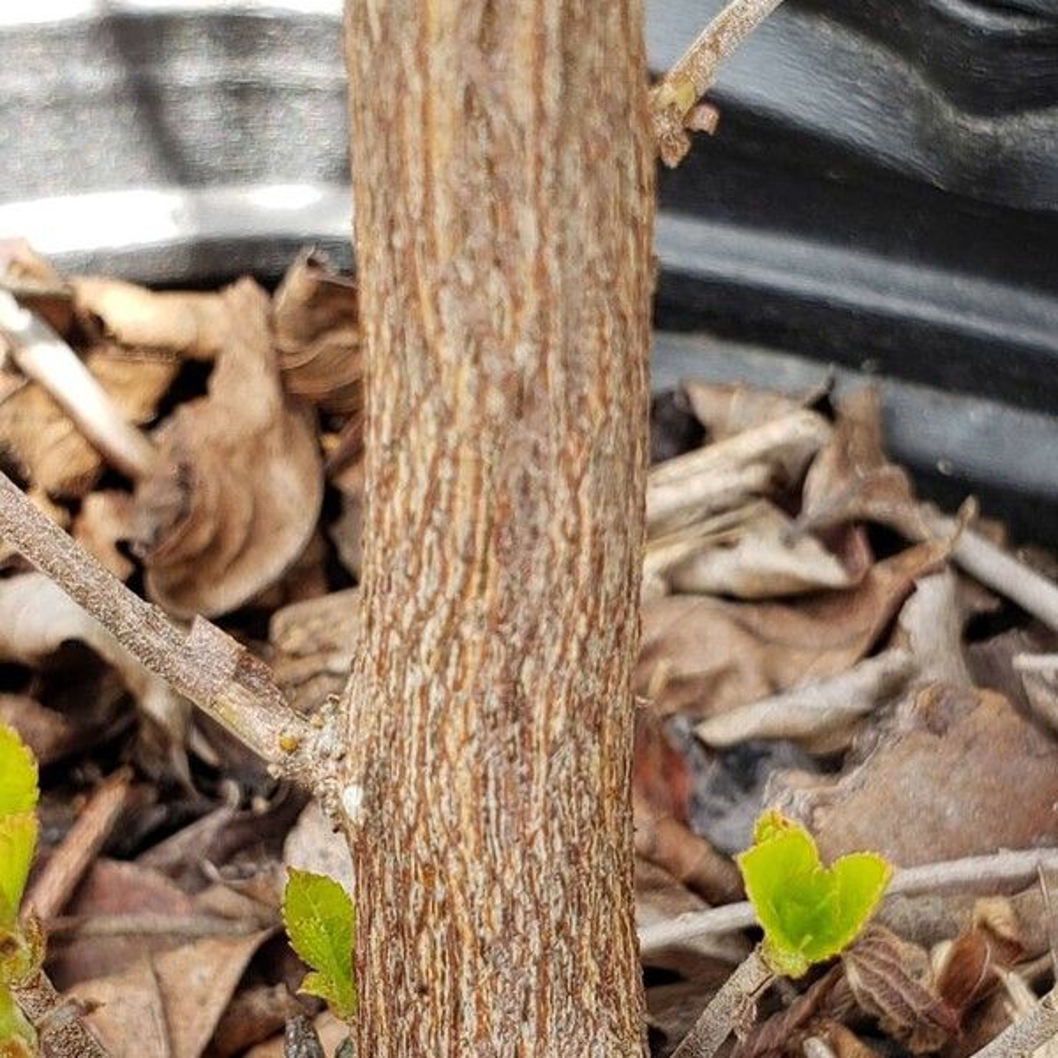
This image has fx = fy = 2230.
1. please estimate depth for the curled dead leaf at (228, 478)
I need it in millimetres.
About 322 millimeters.
2. Estimate the distance from the camera to the green leaf at (806, 894). I need it in millimetres.
About 224 millimeters.
3. depth of the spot at (524, 492)
I need it in millimetres.
About 216 millimeters.
4. More than 100 millimeters between the camera and the spot at (482, 103)? Return a boolean.
True
5. How far from the curled dead leaf at (228, 478) is the spot at (524, 492), in millimetres?
About 115 millimeters.
6. Distance of the spot at (506, 552) from the lens, in millimetres?
About 217 millimeters.
7. Any idea how far the green leaf at (806, 894) is from the spot at (482, 103), in millimetres?
About 85 millimeters.
8. I need to know if the spot at (503, 431) is closer than 450 millimeters to the camera. Return a boolean.
True
